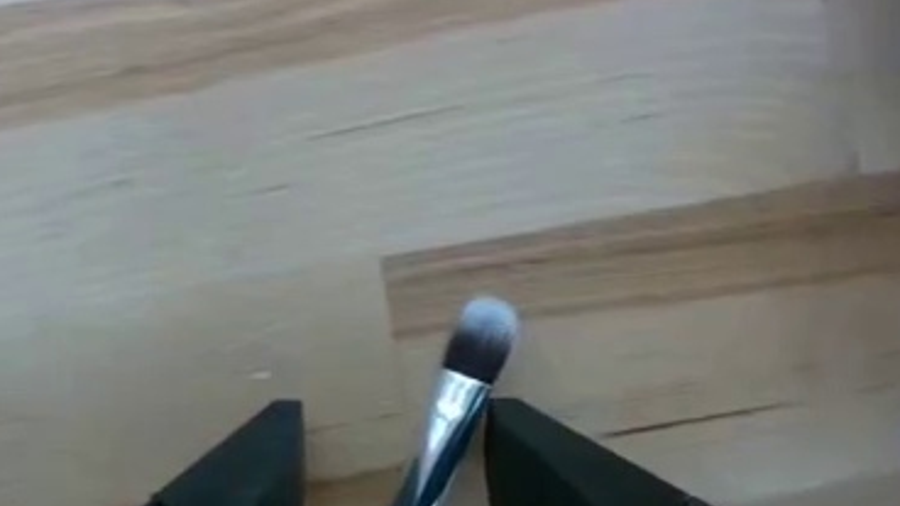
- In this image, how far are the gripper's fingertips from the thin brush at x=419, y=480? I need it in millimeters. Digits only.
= 7
